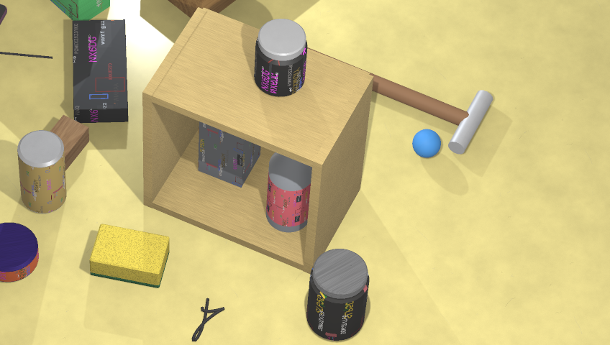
| the sponge at pixel x=129, y=256 distance to camera (m) | 3.36 |
| the sponge at pixel x=129, y=256 / the jar at pixel x=280, y=57 distance (m) | 0.39 |
| viewer distance to the jar at pixel x=280, y=57 (m) | 3.18 |
